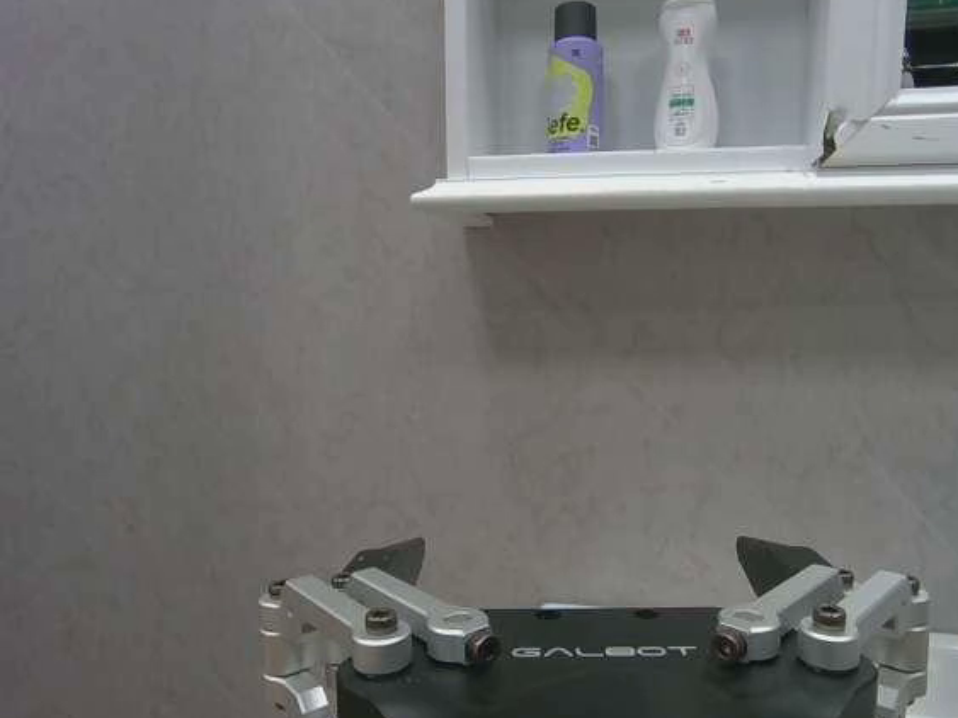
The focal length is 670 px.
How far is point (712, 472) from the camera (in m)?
0.611
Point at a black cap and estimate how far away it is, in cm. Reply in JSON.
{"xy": [575, 17], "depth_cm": 52.6}
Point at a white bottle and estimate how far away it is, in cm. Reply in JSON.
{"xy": [686, 123], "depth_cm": 49.9}
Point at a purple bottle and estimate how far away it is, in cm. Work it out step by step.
Pixel: (575, 56)
Edge pixels: (548, 77), (603, 77)
Size in the image = 603 - 548 = 55 px
Actual size: about 4.4 cm
Depth = focal length * actual size / size in the image = 670 * 4.4 / 55 = 53.6 cm
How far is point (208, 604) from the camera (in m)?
0.732
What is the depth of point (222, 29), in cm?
63.4
